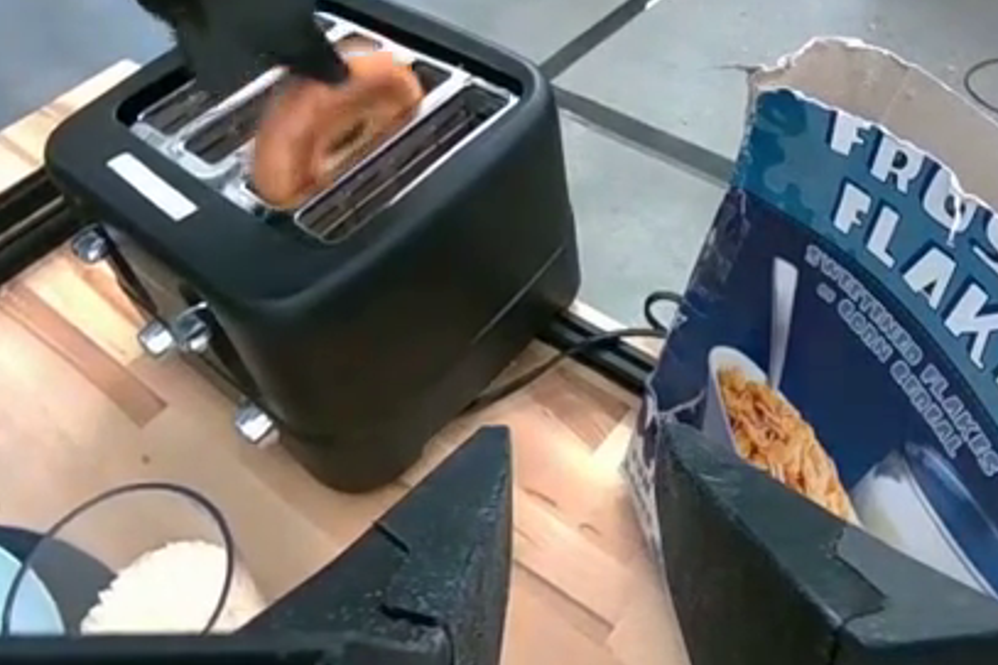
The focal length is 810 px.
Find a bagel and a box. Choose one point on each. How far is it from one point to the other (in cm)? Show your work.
Bagel: at (324, 123), depth ~ 41.1 cm
Box: at (925, 310), depth ~ 25.0 cm
Offset in the image plane ~ 24.9 cm
Depth offset = 41.1 - 25.0 = 16.1 cm
Distance = sqrt(offset in the image plane**2 + depth offset**2) = sqrt(24.9**2 + 16.1**2) = 29.7 cm
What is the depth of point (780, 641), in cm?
6.9
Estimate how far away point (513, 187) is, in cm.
43.2
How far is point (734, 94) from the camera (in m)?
2.117
